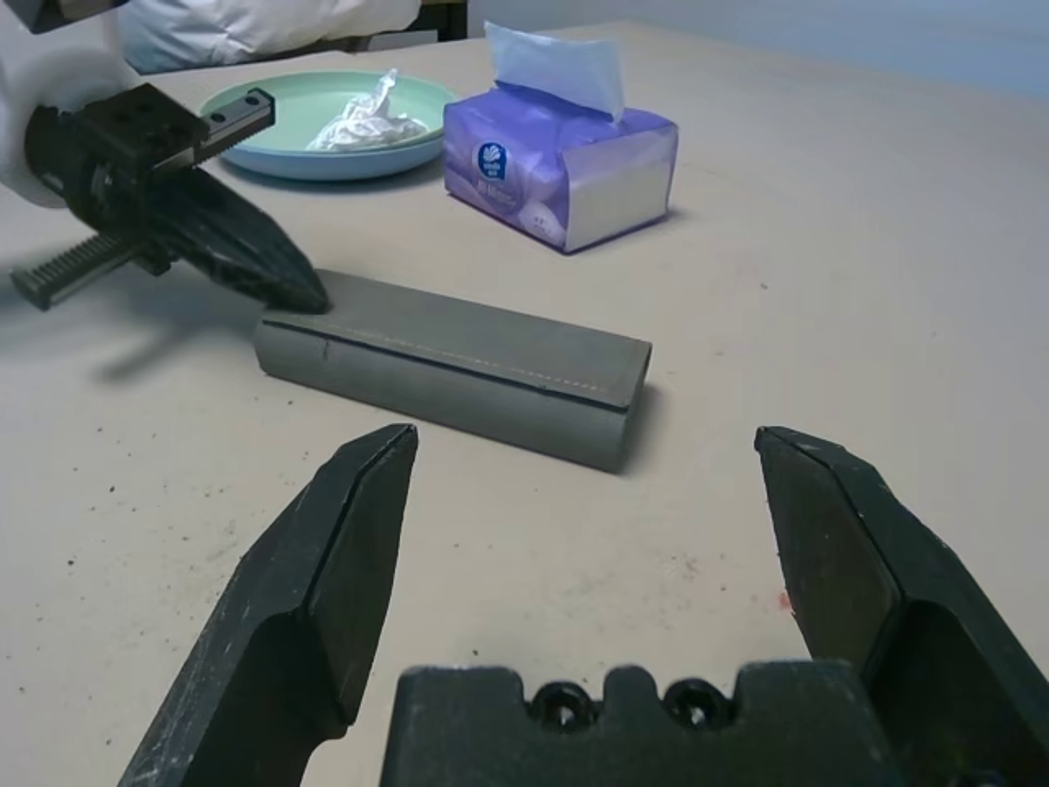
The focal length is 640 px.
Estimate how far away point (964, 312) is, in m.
0.351
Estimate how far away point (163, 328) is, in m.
0.283
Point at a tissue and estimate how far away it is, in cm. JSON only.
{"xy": [548, 154], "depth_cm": 35.6}
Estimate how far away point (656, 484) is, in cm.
23.1
